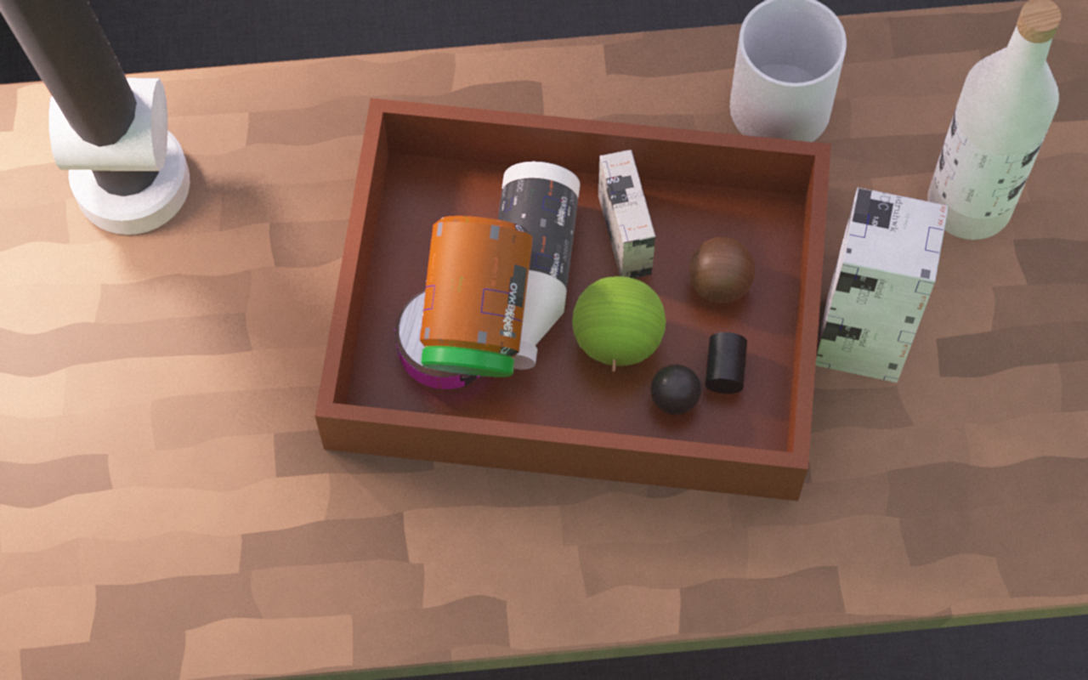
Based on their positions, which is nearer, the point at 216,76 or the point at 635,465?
the point at 635,465

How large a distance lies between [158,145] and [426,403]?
12.33 inches

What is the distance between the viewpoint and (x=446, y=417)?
1.717 m

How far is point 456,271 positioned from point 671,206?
0.853 ft

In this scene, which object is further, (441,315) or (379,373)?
(379,373)

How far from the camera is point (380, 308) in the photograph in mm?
1837

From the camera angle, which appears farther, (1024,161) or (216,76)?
(216,76)

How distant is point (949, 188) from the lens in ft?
5.944

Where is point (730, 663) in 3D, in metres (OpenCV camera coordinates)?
(0.226, 0.392, 2.566)

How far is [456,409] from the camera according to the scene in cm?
179.8

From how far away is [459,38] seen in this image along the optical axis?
2932 mm

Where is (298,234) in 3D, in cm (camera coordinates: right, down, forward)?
(-21.6, -9.3, 187.0)

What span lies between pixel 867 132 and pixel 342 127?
47.4 centimetres

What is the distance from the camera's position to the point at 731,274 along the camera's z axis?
179.2cm

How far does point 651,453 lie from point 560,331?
0.563 ft

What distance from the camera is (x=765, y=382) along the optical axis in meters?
1.806

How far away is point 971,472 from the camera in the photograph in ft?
5.824
